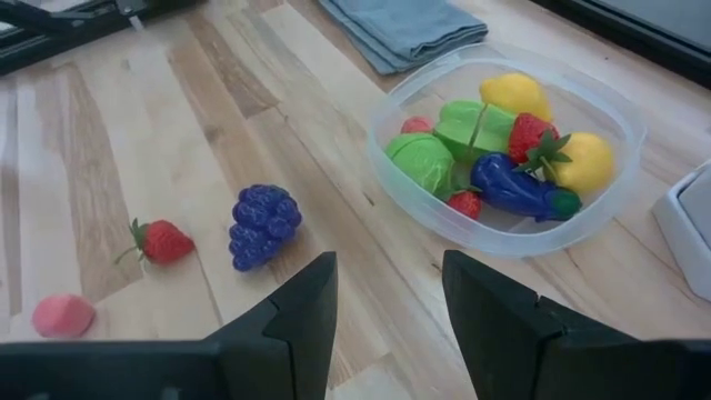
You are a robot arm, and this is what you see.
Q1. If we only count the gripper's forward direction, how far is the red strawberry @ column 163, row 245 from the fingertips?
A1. approximately 0.143 m

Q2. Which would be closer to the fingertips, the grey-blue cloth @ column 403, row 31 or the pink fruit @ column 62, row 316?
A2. the pink fruit

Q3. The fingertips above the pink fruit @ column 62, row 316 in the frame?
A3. yes

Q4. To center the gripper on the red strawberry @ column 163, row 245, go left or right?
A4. left

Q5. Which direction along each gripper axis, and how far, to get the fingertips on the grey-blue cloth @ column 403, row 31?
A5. right by 0.041 m, up by 0.093 m, forward by 0.346 m

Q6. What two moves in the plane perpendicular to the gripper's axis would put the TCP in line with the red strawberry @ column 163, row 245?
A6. left by 0.154 m, down by 0.068 m

